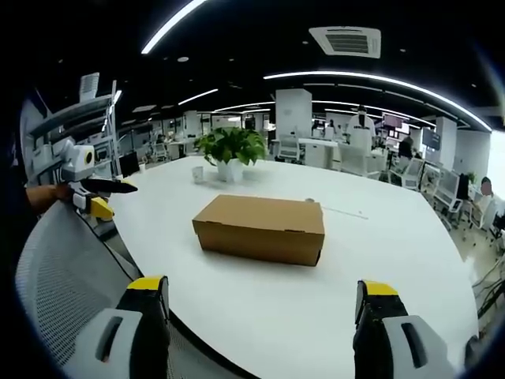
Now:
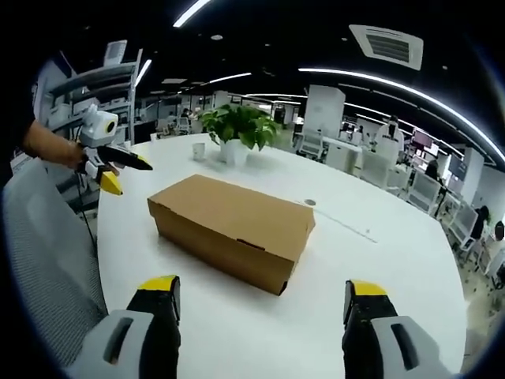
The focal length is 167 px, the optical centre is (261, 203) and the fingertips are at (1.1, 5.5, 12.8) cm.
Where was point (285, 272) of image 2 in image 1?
[318, 245]
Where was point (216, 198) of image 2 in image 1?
[250, 208]
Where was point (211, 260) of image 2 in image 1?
[254, 255]
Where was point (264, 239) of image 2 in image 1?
[299, 226]
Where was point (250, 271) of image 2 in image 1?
[290, 253]
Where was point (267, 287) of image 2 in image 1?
[305, 261]
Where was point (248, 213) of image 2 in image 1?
[279, 214]
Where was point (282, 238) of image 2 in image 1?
[309, 224]
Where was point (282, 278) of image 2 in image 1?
[316, 249]
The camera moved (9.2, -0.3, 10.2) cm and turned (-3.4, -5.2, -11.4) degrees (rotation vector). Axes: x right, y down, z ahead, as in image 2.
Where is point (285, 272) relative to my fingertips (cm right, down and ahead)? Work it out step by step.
Match in image 1: (318, 245)
Lens distortion: small
With the camera's turn undone = (318, 245) rotated by (3.4, 5.2, 11.4) degrees = (326, 248)
Disparity in x = 326 - 285 = 41 px
Pixels from centre = 326 - 261 = 65 px
Depth = (focal length * move right - pixels from centre * move ahead) / disparity = (167 * 9.2 - 65 * 10.2) / 41 = (1536.4 - 663) / 41 = 873.4 / 41 = 21.3 cm
Right of the camera ≈ 3.3 cm
Down from the camera ≈ 9.6 cm
From the fingertips = (right, down, depth) - fingertips = (3.3, 9.6, 21.3) - (1.1, 5.5, 12.8) = (2.2, 4.1, 8.5) cm
If I closed now, would that point be between the fingertips? no
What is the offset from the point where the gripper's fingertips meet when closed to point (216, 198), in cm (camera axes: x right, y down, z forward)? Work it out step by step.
Match in image 1: (250, 208)
Lens distortion: small
With the camera's turn undone = (250, 208) rotated by (3.4, 5.2, 11.4) degrees = (265, 197)
Disparity in x = 265 - 216 = 49 px
Pixels from centre = 265 - 261 = 4 px
Depth = (focal length * move right - pixels from centre * move ahead) / disparity = (167 * 9.2 - 4 * 10.2) / 49 = (1536.4 - 40.8) / 49 = 1495.6 / 49 = 30.5 cm
Right of the camera ≈ -8.4 cm
Down from the camera ≈ -0.8 cm
From the fingertips = (right, down, depth) - fingertips = (-8.4, -0.8, 30.5) - (1.1, 5.5, 12.8) = (-9.5, -6.3, 17.7) cm
If I closed now, would that point be between the fingertips? no
